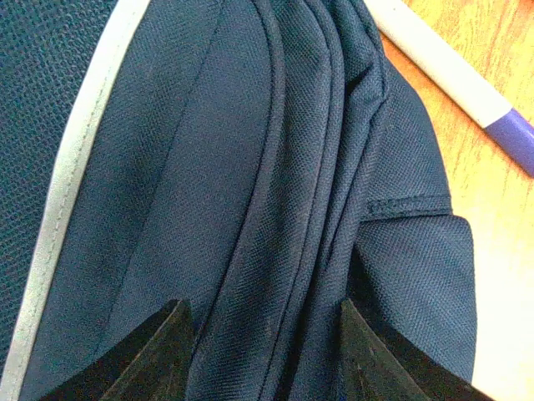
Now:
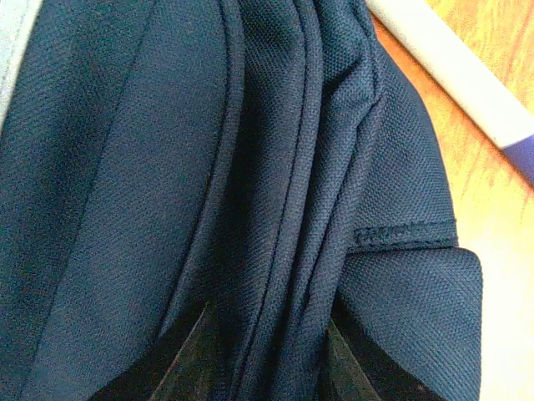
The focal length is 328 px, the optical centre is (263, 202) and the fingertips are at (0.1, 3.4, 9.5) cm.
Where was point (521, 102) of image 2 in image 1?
[499, 91]
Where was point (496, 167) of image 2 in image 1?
[481, 144]
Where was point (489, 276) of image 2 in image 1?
[479, 236]
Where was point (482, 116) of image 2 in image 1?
[467, 103]
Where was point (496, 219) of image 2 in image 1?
[484, 187]
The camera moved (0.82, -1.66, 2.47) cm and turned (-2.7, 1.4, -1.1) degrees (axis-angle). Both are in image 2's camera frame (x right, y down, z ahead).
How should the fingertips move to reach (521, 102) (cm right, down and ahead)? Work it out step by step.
Same point in image 1: (499, 91)
Lens distortion: small
With the camera's turn undone = (499, 91) rotated by (2.7, -1.4, 1.1) degrees = (493, 80)
Disparity in x = 493 − 521 = -28 px
Pixels from centre = 493 − 263 = 230 px
Depth = (focal length × move right − pixels from centre × move ahead) / disparity = (328 × 0.82 − 230 × 2.47) / (-28) = (268.96 − 568.1) / (-28) = -299.14 / (-28) = 10.7 cm
Right of the camera ≈ 8.6 cm
Down from the camera ≈ -3.3 cm
Offset = (right, down, depth) − fingertips = (8.6, -3.3, 10.7) − (0.1, 3.4, 9.5) = (8.5, -6.7, 1.2) cm
Between the fingers? no
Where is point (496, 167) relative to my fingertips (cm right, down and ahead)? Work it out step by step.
Same point in image 1: (481, 144)
Lens distortion: small
With the camera's turn undone = (481, 144) rotated by (2.7, -1.4, 1.1) degrees = (473, 133)
Disparity in y = 133 − 167 = -34 px
Pixels from centre = 133 − 202 = -69 px
Depth = (focal length × move down − pixels from centre × move ahead) / disparity = (328 × (-1.66) − (-69) × 2.47) / (-34) = (-544.48 − (-170.43)) / (-34) = -374.05 / (-34) = 11.0 cm
Right of the camera = (x − centre x) × depth / focal length = (496 − 263) × 11.0 / 328 = 7.8 cm
Down from the camera = (y − centre y) × depth / focal length = (167 − 202) × 11.0 / 328 = -1.2 cm
Offset = (right, down, depth) − fingertips = (7.8, -1.2, 11.0) − (0.1, 3.4, 9.5) = (7.7, -4.6, 1.5) cm
Between the fingers? no
